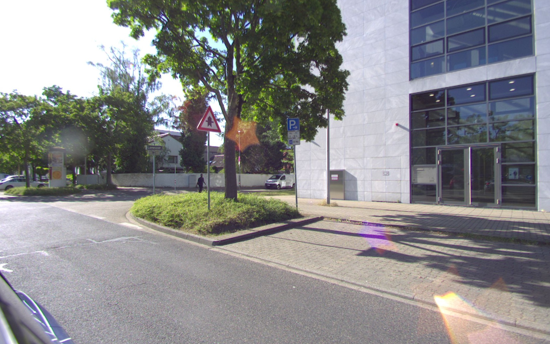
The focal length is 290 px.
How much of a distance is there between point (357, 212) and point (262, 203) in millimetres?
3525

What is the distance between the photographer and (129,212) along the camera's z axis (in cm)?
1199

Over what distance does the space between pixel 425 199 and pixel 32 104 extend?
31592mm

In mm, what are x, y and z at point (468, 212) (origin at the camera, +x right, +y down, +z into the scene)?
(6904, 1417, 10453)

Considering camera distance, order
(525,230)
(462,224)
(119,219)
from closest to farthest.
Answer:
(525,230)
(462,224)
(119,219)

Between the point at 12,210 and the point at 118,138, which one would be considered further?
the point at 118,138

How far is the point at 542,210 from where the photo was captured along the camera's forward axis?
11.1m

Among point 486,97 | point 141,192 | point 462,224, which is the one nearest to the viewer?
point 462,224

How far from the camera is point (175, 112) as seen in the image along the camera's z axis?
129 feet

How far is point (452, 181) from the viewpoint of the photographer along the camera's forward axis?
42.8ft

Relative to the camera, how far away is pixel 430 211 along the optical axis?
11.1 m

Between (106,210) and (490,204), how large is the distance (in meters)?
16.3

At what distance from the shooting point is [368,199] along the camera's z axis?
15446 millimetres

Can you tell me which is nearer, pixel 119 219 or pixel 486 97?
pixel 119 219

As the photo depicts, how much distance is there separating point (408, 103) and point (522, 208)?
6262mm

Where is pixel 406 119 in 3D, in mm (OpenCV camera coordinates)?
(6462, -2495, 14271)

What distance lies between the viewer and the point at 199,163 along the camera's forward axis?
112 feet

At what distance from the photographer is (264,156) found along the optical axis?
43086mm

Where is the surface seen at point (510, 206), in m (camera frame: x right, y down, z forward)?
(9.46, 1.36, 11.76)

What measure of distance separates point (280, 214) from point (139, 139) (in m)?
32.4

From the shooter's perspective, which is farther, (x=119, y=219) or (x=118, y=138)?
(x=118, y=138)

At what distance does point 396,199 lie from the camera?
1453cm

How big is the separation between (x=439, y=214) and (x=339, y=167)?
6.93m
